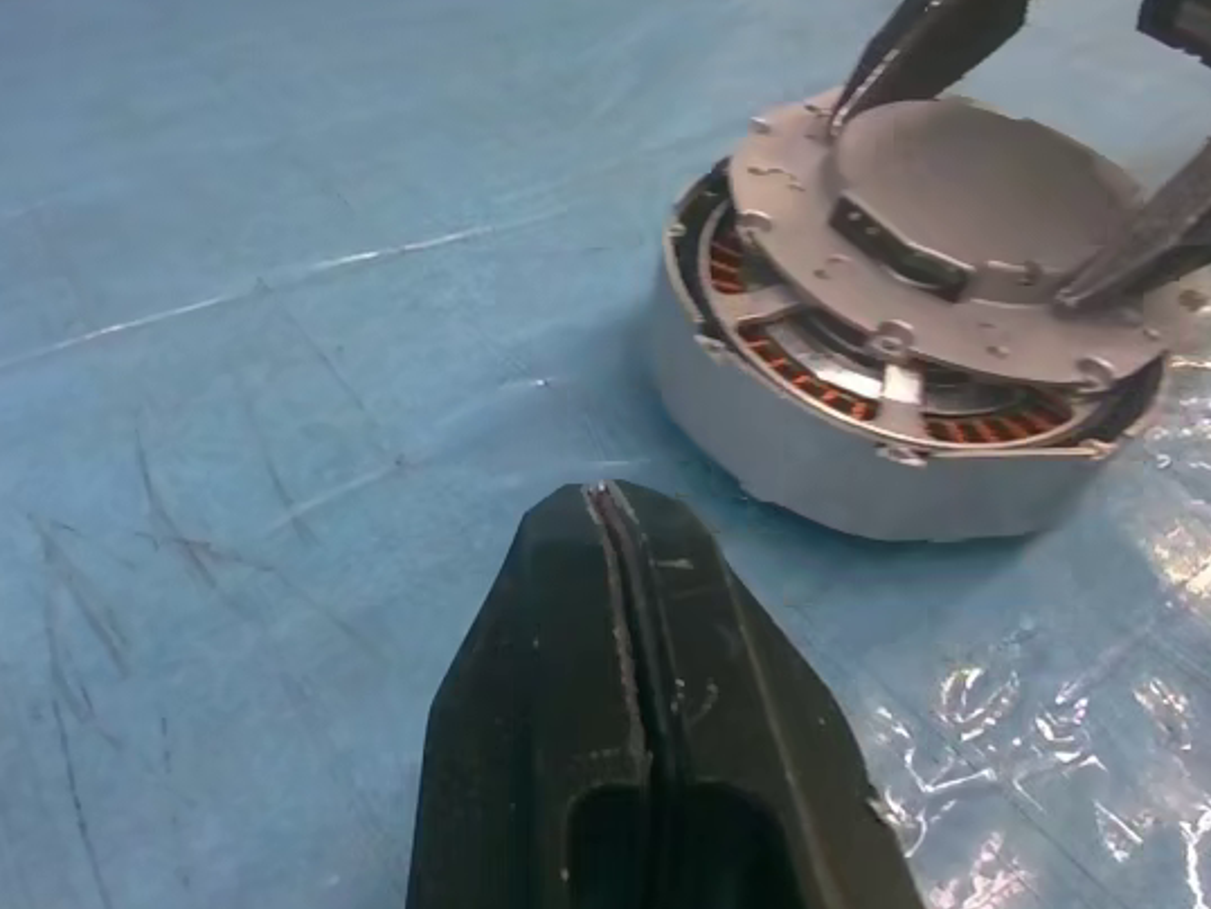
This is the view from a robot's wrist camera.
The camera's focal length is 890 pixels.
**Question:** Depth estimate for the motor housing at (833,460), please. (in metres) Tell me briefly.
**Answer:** From the lens, the motor housing at (833,460) is about 0.154 m away.

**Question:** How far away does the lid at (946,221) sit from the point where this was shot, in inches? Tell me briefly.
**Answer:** The estimated depth of the lid at (946,221) from the camera is 6.6 in.

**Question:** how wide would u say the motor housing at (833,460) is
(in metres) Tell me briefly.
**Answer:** The breadth of the motor housing at (833,460) is about 0.092 m.

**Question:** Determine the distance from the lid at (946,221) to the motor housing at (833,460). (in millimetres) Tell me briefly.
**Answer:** distance from the lid at (946,221) to the motor housing at (833,460) is roughly 54 mm

